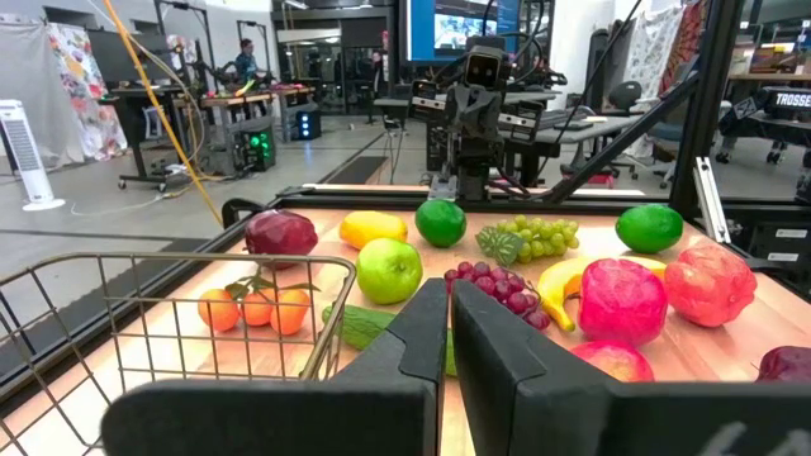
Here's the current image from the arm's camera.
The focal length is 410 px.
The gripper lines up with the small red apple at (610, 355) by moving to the right.
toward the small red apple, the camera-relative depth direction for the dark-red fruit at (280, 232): closer
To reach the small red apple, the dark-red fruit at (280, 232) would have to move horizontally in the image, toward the right.
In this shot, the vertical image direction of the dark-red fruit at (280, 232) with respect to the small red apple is up.
